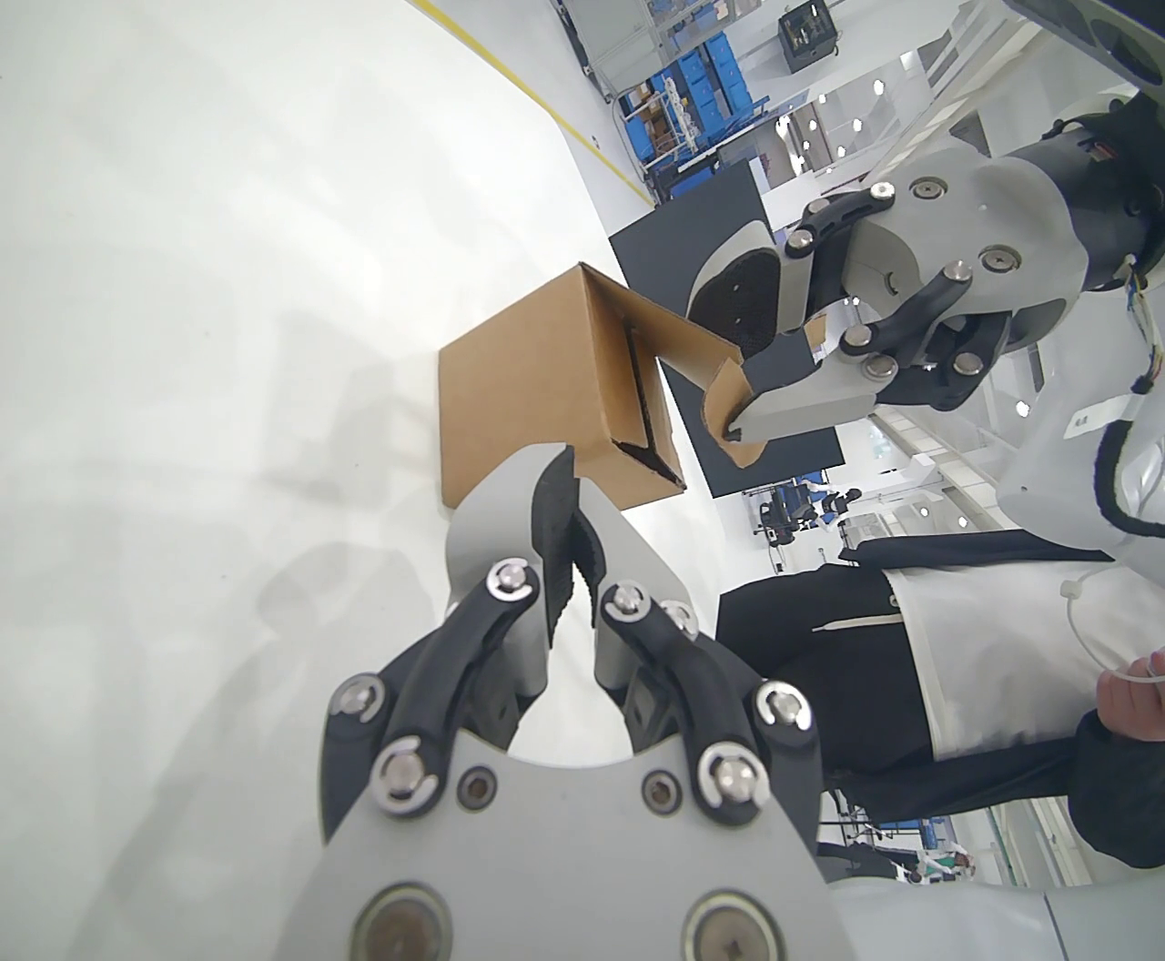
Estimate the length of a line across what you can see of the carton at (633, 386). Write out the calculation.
Physical span ≈ 13.5 cm
Edges: (439, 386), (750, 386)
Span in the image = 750 − 439 = 311 px
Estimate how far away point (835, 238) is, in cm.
16.0
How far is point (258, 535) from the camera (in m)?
0.122
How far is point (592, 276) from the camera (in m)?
0.177
